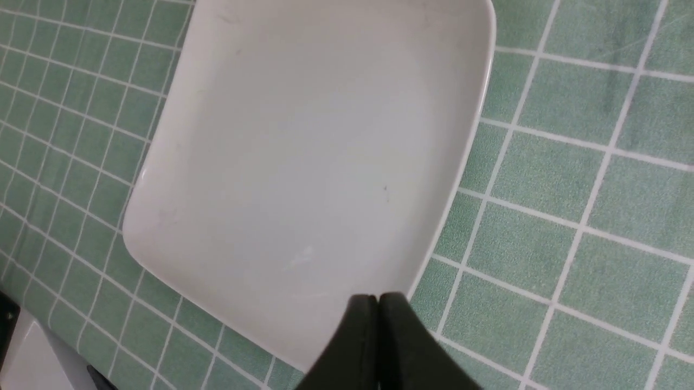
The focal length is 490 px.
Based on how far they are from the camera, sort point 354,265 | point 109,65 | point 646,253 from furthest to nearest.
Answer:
1. point 109,65
2. point 354,265
3. point 646,253

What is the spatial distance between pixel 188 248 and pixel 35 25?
38.7cm

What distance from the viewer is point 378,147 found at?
304 millimetres

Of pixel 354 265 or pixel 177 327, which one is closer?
pixel 354 265

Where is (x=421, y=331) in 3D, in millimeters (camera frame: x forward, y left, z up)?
(95, -12, -25)

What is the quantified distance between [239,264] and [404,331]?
272mm

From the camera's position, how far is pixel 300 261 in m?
0.323

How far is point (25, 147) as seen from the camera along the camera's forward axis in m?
0.533

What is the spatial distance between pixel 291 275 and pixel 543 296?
15.7 cm

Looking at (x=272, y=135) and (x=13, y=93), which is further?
(x=13, y=93)

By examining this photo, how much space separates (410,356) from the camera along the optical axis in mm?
85

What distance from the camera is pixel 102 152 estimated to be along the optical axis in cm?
46.0

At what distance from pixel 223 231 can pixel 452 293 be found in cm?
17.8

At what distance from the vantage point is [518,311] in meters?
0.254

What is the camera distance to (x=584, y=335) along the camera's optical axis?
237mm

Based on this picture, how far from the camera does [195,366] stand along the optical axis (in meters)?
0.361

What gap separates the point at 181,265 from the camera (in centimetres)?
37.5

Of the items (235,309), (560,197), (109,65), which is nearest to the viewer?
(560,197)

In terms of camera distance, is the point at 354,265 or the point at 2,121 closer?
the point at 354,265

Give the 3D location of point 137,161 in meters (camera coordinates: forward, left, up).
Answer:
(0.430, 0.191, 0.037)

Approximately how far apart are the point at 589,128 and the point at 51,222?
484mm

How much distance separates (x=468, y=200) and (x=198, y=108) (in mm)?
228

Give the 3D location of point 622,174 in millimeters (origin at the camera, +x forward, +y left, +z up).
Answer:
(239, -128, 14)
